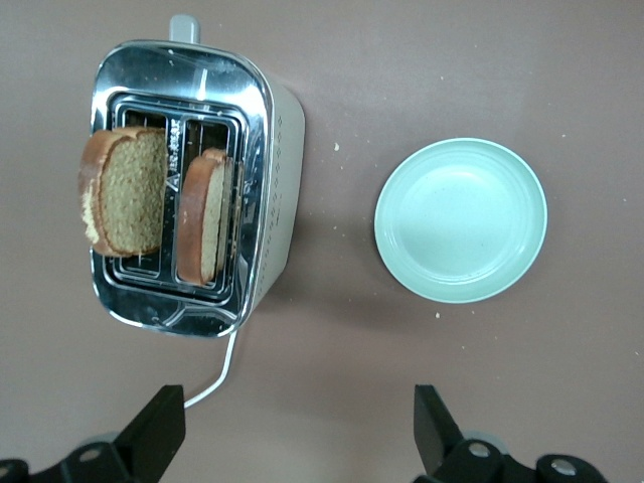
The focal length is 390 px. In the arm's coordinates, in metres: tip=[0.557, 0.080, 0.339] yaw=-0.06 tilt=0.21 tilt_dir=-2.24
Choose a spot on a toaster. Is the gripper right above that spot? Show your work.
Toaster: pixel (211, 100)
Where the gripper would land: (350, 224)
Offset right in the image ≈ -0.096 m
Offset up in the image ≈ 0.134 m
Image right, in the arm's axes = (cos(yaw), sin(yaw)) = (cos(-0.06), sin(-0.06)) = (0.998, -0.060)
Image up, in the arm's axes = (-sin(yaw), cos(yaw)) = (0.060, 0.998)
Move = offset right × image right + offset up × image up = -0.096 × (0.998, -0.060) + 0.134 × (0.060, 0.998) = (-0.088, 0.139) m
Target = tip + move = (0.557, 0.080) + (-0.088, 0.139) = (0.469, 0.219) m
Distance to move = √((-0.088)² + 0.139²) = 0.165 m
Lined up (within 0.02 m)? 0.165 ≥ 0.02, so no
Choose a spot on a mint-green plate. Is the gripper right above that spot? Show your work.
Mint-green plate: pixel (461, 210)
Where the gripper would land: (350, 224)
Offset right in the image ≈ 0.136 m
Offset up in the image ≈ 0.018 m
Image right, in the arm's axes = (cos(yaw), sin(yaw)) = (cos(-0.06), sin(-0.06)) = (0.998, -0.060)
Image up, in the arm's axes = (-sin(yaw), cos(yaw)) = (0.060, 0.998)
Move = offset right × image right + offset up × image up = 0.136 × (0.998, -0.060) + 0.018 × (0.060, 0.998) = (0.137, 0.010) m
Target = tip + move = (0.557, 0.080) + (0.137, 0.010) = (0.694, 0.090) m
Distance to move = √(0.137² + 0.010²) = 0.137 m
Lined up (within 0.02 m)? 0.137 ≥ 0.02, so no
